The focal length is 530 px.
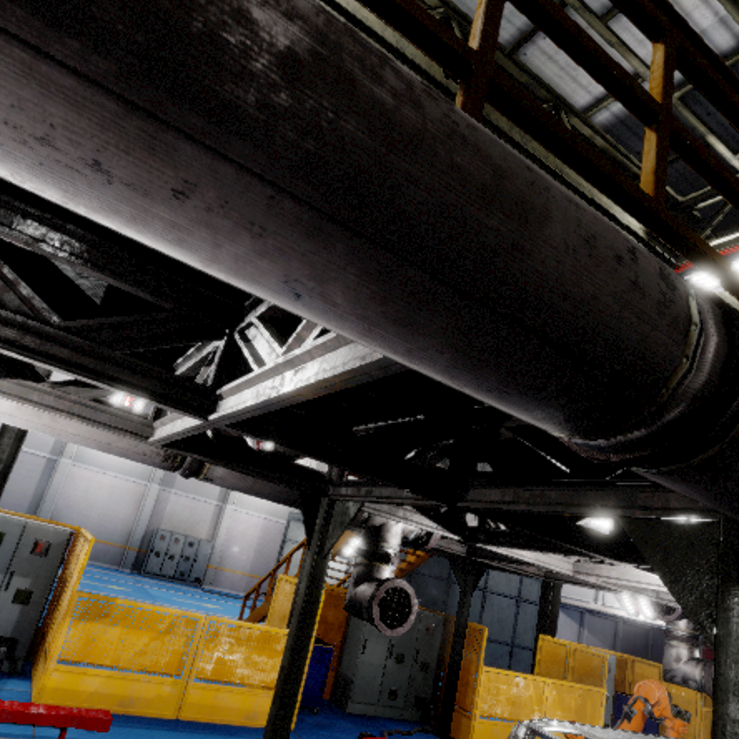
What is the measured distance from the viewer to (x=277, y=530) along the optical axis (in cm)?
2764

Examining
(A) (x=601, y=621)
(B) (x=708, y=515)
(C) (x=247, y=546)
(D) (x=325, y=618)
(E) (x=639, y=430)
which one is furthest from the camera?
(A) (x=601, y=621)

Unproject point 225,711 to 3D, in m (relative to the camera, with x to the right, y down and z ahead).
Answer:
(-2.28, 5.38, 7.90)

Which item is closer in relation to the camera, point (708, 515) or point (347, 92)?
point (347, 92)

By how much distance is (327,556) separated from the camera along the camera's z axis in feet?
17.8

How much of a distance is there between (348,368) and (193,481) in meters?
26.1

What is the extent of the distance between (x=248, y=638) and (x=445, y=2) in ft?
30.4

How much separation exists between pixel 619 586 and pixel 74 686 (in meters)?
7.99

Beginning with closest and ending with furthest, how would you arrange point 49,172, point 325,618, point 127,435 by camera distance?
point 49,172, point 127,435, point 325,618

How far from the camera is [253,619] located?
14.0 meters

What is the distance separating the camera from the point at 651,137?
98.5 inches

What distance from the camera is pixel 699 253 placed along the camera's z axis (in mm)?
2500

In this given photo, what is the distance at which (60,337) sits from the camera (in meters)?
2.78

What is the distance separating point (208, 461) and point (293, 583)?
615 centimetres

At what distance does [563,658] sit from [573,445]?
14810mm

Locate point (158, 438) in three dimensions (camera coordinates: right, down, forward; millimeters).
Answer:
(-1792, 590, 4340)

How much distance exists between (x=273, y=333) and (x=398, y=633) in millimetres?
4239

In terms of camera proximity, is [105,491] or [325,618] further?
[105,491]

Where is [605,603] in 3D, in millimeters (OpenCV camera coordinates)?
(14640, 14794, 34030)

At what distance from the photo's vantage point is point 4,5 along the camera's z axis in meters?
0.63

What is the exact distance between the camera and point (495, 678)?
10.9m

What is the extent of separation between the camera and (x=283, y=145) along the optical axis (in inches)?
31.3

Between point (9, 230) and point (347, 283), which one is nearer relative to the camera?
point (347, 283)
